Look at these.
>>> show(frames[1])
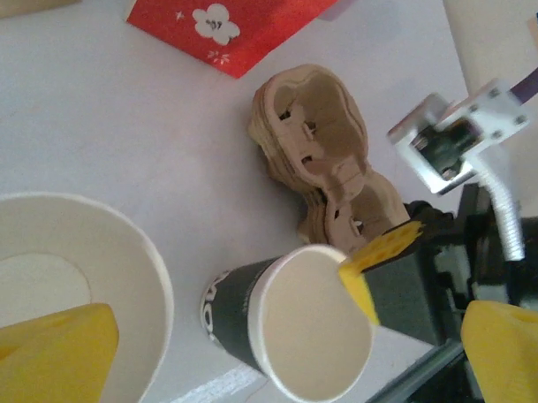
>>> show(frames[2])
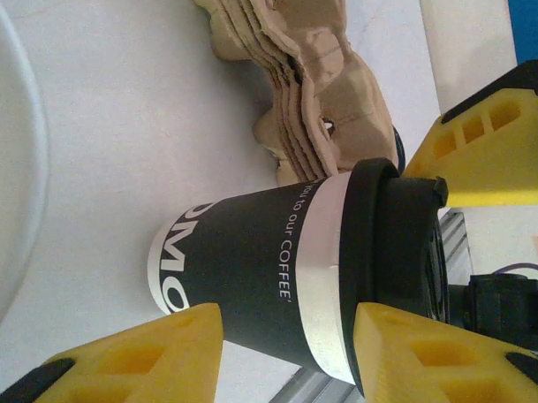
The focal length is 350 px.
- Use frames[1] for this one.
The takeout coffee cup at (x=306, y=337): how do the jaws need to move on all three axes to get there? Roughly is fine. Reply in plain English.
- I'd say 0.01 m right, 0.09 m down and 0.08 m forward.
